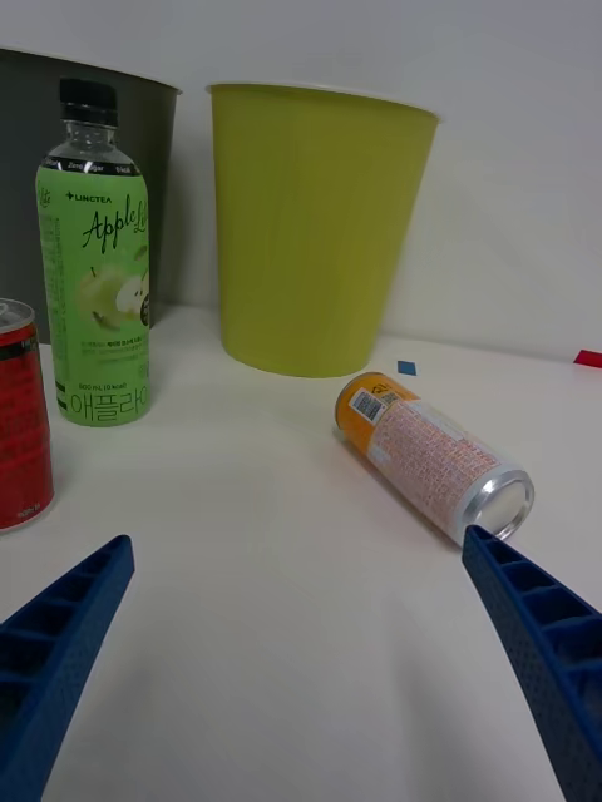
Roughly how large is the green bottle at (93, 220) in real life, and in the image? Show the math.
Physical span: about 20.4 cm
Edges: (84, 81), (107, 425)
Span in pixels = sqrt((107 - 84)^2 + (425 - 81)^2) = 345 px
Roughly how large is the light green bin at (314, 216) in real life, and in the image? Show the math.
Physical span: about 22.8 cm
Edges: (302, 375), (325, 91)
Span in pixels = sqrt((325 - 302)^2 + (375 - 91)^2) = 285 px
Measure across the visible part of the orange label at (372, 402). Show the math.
Physical span: about 4.9 cm
Edges: (344, 433), (393, 380)
Span in pixels = sqrt((393 - 344)^2 + (433 - 380)^2) = 72 px
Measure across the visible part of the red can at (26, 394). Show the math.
Physical span: about 10.6 cm
Edges: (26, 305), (26, 520)
Span in pixels = 520 - 305 = 215 px
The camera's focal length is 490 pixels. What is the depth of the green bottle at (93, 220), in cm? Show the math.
Depth = focal length * physical span / span in pixels = 490 * 20.4 / 345 = 29.0 cm
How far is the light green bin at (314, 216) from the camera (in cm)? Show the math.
Depth = focal length * physical span / span in pixels = 490 * 22.8 / 285 = 39.2 cm
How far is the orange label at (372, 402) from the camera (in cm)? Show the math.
Depth = focal length * physical span / span in pixels = 490 * 4.9 / 72 = 33.3 cm
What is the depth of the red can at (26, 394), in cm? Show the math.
Depth = focal length * physical span / span in pixels = 490 * 10.6 / 215 = 24.2 cm
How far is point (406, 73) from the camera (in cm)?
47.6
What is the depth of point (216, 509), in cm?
27.9
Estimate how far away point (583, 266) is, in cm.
54.8
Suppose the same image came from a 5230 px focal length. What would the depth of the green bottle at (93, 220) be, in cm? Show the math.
Depth = focal length * physical span / span in pixels = 5230 * 20.4 / 345 = 309.3 cm
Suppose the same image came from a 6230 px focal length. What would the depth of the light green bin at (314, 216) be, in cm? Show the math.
Depth = focal length * physical span / span in pixels = 6230 * 22.8 / 285 = 498.4 cm
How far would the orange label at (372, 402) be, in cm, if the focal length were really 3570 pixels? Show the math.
Depth = focal length * physical span / span in pixels = 3570 * 4.9 / 72 = 243.0 cm
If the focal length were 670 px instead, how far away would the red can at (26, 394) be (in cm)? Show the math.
Depth = focal length * physical span / span in pixels = 670 * 10.6 / 215 = 33.0 cm
